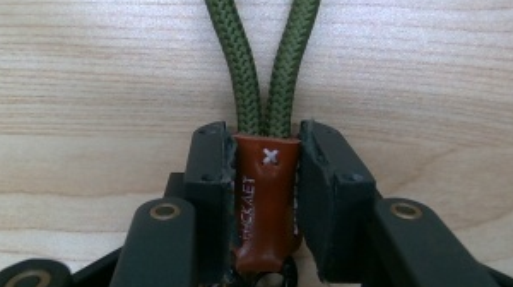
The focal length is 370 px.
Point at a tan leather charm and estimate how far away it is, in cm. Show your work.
Location: (267, 154)
Opposite edges: (267, 137), (267, 270)
Apparent size = 270 - 137 = 133 px
Actual size ≈ 3.1 cm
Distance from the camera = focal length × actual size / apparent size = 370 × 3.1 / 133 = 8.6 cm
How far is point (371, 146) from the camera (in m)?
0.108
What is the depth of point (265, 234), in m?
0.084
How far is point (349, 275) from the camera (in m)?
0.078
